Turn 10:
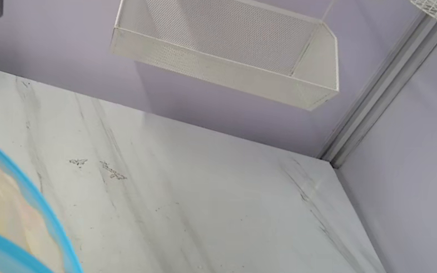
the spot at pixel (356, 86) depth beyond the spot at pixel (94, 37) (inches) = 5.4
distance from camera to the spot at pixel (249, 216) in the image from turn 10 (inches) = 24.2
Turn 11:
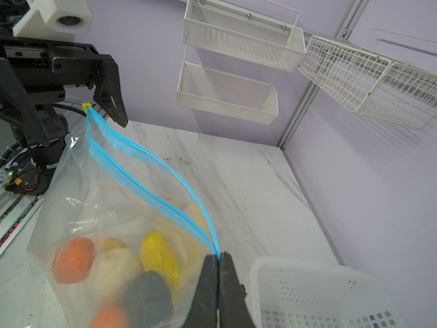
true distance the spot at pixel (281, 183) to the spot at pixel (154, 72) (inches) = 22.5
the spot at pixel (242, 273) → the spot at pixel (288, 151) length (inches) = 21.9
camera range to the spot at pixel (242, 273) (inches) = 15.8
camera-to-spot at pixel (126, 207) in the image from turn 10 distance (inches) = 20.4
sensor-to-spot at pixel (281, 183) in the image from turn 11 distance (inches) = 25.6
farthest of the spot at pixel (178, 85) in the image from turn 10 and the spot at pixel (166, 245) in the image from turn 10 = spot at pixel (178, 85) in the image from turn 10
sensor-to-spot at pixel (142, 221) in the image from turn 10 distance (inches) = 20.3
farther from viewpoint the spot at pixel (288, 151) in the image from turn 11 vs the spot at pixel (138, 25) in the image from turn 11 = spot at pixel (288, 151) in the image from turn 11
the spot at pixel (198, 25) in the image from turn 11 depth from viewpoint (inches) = 17.3
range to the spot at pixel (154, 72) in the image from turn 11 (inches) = 24.8
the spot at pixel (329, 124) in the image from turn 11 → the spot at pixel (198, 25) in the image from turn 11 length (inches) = 19.4
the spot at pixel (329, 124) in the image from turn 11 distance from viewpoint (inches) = 24.1
